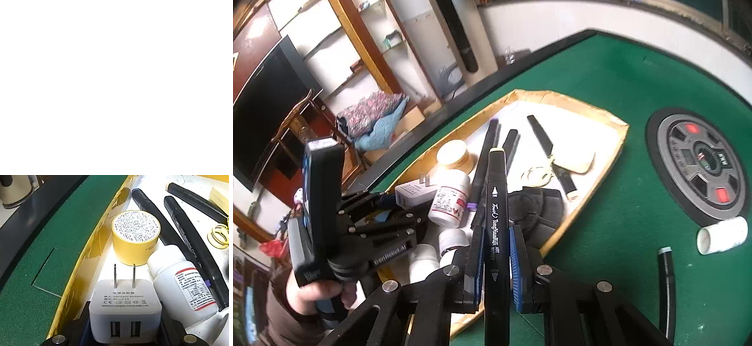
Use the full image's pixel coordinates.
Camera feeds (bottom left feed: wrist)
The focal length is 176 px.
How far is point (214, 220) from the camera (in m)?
0.192
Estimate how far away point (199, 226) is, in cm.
18.4
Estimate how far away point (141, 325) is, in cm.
9.1
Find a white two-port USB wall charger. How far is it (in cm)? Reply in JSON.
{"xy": [125, 310], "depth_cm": 9.2}
